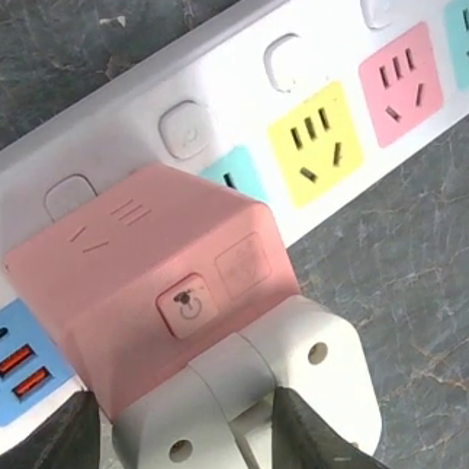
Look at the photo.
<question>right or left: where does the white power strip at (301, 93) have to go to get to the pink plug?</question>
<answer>left</answer>
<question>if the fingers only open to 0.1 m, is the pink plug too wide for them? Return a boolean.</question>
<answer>False</answer>
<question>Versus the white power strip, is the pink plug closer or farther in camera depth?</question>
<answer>closer</answer>
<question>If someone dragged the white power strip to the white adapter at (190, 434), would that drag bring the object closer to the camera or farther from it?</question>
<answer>closer</answer>
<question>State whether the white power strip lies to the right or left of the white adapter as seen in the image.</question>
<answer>right</answer>
